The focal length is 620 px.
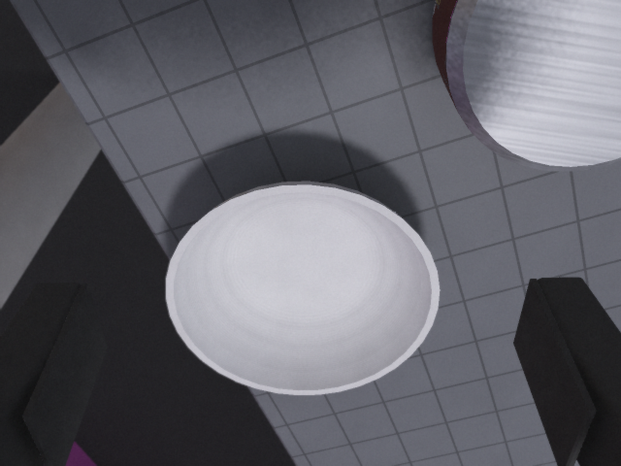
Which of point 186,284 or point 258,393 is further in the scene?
point 258,393

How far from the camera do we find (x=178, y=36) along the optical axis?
0.683 feet

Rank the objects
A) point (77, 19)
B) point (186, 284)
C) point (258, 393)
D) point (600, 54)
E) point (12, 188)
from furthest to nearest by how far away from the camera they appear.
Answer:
point (12, 188)
point (258, 393)
point (186, 284)
point (77, 19)
point (600, 54)

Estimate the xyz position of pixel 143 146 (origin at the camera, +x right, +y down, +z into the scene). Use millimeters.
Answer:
(-63, -32, 231)

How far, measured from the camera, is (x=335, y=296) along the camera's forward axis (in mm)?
267

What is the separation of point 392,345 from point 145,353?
966 mm

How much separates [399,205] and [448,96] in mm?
47

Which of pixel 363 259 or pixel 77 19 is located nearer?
pixel 77 19

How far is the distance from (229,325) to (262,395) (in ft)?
0.206

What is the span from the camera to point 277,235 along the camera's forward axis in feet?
0.817

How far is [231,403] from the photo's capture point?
122.0cm

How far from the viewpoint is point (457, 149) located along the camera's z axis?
0.231 m

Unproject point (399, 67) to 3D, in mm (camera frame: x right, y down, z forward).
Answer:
(31, -57, 214)

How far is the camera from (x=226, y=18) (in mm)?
205

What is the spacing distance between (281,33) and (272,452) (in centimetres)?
122.4

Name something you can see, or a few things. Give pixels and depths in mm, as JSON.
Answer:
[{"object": "bowl", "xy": [302, 288], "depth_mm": 265}, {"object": "can", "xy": [535, 78], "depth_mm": 179}]

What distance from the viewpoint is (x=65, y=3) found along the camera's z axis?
20.2 cm

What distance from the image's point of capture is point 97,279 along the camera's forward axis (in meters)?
1.045
